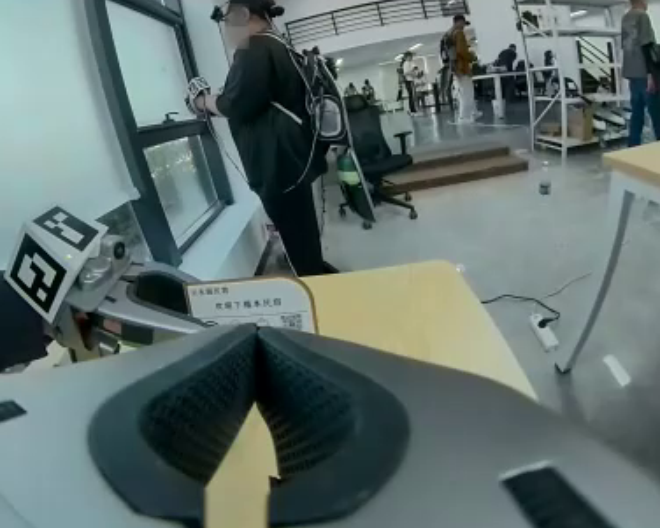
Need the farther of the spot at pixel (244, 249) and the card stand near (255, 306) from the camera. the spot at pixel (244, 249)
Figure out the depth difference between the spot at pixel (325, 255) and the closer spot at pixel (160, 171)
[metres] 0.61m
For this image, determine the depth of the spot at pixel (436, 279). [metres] 0.38m
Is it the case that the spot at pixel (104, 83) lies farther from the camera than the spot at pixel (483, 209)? no
